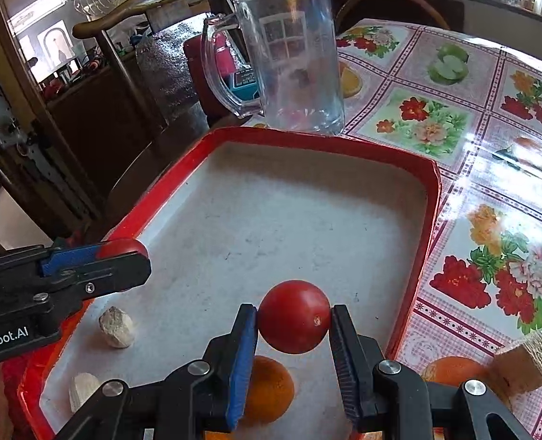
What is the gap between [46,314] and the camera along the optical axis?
8.2 cm

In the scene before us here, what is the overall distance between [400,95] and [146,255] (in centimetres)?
30.3

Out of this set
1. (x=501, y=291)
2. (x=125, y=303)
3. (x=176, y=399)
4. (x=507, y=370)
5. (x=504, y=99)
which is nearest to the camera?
(x=176, y=399)

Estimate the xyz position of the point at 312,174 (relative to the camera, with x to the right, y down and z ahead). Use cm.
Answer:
(3.3, -3.7, 23.3)

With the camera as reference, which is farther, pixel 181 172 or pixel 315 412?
pixel 181 172

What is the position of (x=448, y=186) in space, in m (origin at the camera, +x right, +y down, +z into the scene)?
(0.141, -0.029, 0.201)

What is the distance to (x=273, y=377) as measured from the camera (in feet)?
0.380

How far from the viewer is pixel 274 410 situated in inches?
4.38

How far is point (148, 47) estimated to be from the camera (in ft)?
1.721

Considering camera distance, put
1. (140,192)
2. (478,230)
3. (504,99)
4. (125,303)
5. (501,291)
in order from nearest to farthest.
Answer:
(501,291) < (478,230) < (125,303) < (504,99) < (140,192)

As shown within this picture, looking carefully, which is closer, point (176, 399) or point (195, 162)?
point (176, 399)

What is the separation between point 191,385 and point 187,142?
15.26 inches

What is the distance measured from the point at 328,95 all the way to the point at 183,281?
0.199 m

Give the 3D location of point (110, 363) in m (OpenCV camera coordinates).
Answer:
(-0.113, 0.096, 0.162)

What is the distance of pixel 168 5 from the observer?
535 millimetres

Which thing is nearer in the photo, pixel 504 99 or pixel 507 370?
pixel 507 370

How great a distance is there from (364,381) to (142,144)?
3.982 feet

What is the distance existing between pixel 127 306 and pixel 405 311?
186mm

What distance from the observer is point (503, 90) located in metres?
0.238

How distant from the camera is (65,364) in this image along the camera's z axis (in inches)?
6.38

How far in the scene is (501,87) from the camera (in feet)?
0.786

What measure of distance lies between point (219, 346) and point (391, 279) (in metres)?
0.113

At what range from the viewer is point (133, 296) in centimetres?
19.6
